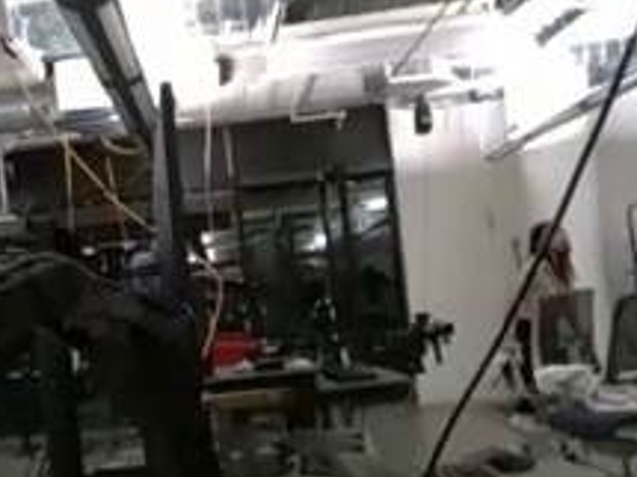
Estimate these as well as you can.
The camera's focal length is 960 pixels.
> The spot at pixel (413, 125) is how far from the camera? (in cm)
588.3 cm.
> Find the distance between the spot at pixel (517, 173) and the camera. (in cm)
591.4 cm.
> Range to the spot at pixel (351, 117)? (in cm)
578.3 cm.
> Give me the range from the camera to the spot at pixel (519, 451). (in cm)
174.8 cm.
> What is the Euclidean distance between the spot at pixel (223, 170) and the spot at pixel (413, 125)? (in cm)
112.6 cm.
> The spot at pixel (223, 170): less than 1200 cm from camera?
Yes.
